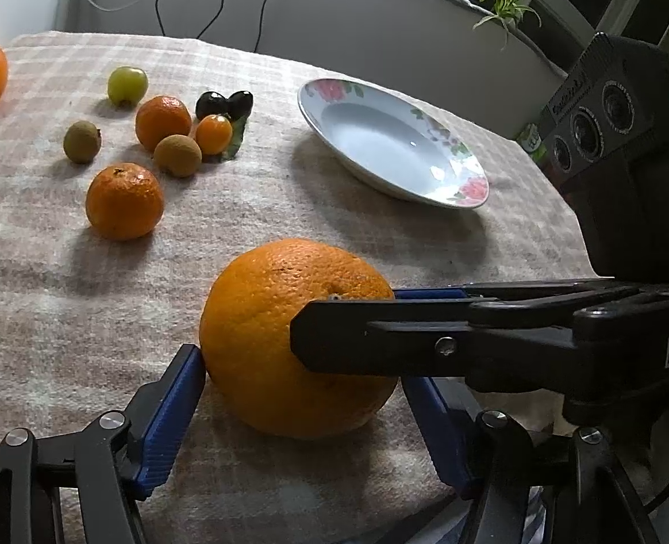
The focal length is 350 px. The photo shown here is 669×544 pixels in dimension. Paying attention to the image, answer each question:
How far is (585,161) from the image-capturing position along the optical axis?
0.110 m

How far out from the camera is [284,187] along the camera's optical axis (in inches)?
8.61

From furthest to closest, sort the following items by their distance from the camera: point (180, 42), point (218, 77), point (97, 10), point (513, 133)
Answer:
point (513, 133)
point (97, 10)
point (180, 42)
point (218, 77)

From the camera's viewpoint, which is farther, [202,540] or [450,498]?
[450,498]

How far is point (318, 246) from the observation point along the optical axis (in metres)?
0.121

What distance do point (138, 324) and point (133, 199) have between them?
55 mm

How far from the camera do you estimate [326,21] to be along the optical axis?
56.6 cm

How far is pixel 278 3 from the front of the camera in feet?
1.678

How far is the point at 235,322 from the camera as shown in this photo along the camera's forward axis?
3.86 inches

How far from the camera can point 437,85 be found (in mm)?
743

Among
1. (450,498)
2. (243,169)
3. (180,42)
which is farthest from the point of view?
(180,42)

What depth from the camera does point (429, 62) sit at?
2.251 ft

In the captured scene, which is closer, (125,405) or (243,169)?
(125,405)

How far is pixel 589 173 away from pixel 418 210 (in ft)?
0.518

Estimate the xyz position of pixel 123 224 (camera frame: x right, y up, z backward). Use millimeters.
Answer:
(-94, 21, -137)

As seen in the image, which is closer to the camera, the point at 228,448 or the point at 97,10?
the point at 228,448

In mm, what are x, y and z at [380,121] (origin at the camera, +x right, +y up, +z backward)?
(47, 144, -318)

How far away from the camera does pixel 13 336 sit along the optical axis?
97 mm

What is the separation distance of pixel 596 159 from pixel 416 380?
106 millimetres

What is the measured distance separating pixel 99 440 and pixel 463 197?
273mm

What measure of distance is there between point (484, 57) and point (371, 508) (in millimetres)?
910

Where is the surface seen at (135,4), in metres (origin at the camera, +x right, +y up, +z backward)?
(-0.348, 0.482, -0.422)

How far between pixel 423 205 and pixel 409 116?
119 millimetres
